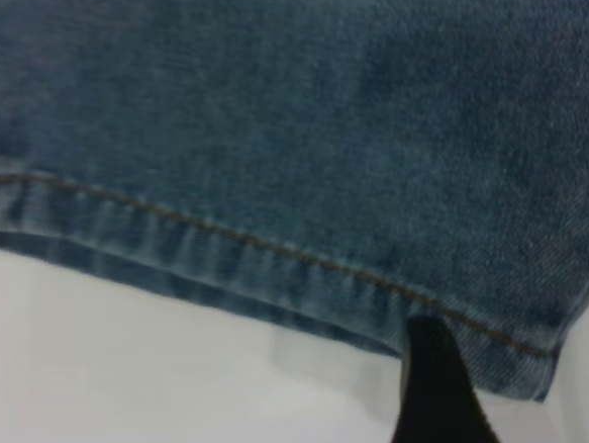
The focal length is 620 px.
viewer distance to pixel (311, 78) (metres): 0.16
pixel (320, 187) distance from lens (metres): 0.17
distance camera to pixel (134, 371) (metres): 0.20
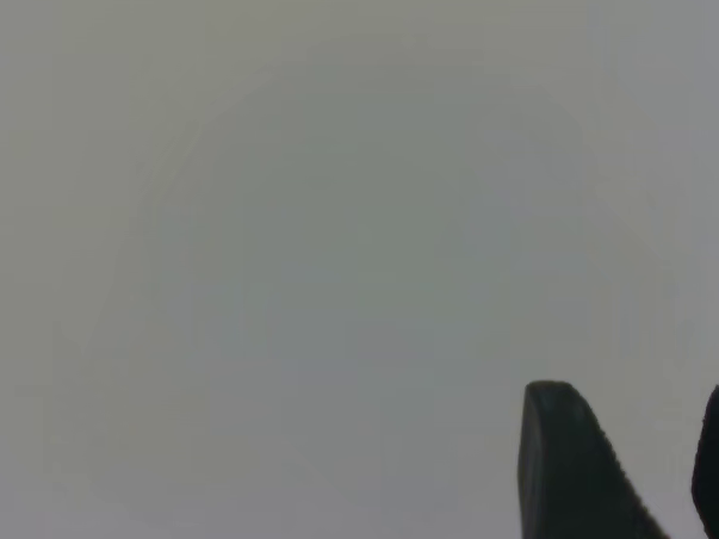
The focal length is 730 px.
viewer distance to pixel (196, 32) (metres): 0.27
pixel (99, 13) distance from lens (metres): 0.26
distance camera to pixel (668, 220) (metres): 0.30
